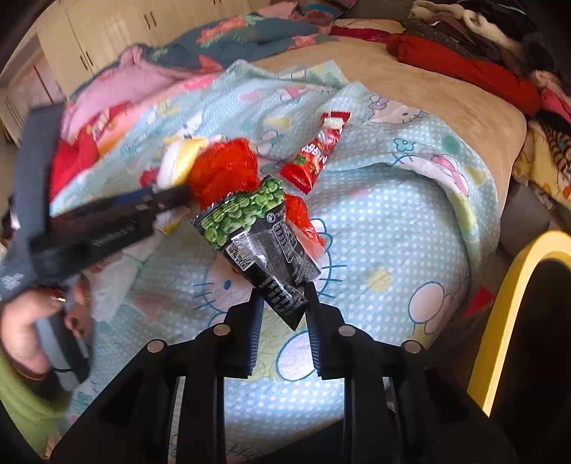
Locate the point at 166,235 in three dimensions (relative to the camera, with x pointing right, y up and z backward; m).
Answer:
(-0.114, -0.001, -0.192)

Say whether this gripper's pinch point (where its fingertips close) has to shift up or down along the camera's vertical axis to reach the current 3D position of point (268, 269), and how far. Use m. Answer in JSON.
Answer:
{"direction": "up", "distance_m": 0.021}

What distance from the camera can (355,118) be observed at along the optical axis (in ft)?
0.734

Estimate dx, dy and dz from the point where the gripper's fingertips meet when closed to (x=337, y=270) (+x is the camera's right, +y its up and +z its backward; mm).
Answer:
(35, 12, -15)

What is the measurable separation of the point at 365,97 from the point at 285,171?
0.193m

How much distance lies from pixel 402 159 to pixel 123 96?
1.166 metres

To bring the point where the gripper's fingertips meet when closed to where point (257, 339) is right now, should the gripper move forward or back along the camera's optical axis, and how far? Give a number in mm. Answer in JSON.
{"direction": "back", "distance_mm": 38}

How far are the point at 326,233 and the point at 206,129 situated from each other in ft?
0.767

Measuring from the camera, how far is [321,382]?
0.114 meters

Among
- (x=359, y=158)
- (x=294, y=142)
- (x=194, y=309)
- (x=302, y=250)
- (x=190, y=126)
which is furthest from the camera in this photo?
(x=190, y=126)

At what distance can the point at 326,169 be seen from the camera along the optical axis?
7.41 inches

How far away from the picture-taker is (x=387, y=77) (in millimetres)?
342

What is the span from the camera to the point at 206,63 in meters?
0.581

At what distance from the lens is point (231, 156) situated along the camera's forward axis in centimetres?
17.1

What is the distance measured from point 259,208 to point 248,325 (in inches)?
2.07

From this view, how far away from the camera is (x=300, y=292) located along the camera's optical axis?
105 mm

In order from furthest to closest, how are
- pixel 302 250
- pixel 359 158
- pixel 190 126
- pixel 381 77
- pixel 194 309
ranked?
pixel 381 77 > pixel 190 126 > pixel 359 158 > pixel 194 309 > pixel 302 250

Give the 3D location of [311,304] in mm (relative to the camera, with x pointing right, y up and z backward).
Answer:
(13, -32, -98)

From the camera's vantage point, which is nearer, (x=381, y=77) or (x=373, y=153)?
(x=373, y=153)

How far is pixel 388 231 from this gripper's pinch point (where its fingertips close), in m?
0.089

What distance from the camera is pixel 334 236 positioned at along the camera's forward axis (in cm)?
15.7

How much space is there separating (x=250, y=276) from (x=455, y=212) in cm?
16.4

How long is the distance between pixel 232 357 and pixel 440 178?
173mm

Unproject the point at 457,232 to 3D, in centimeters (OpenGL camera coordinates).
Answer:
(14.4, 0.2, -14.0)

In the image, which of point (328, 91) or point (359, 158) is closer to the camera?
point (359, 158)

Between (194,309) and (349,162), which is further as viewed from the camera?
(349,162)

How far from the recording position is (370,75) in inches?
14.09
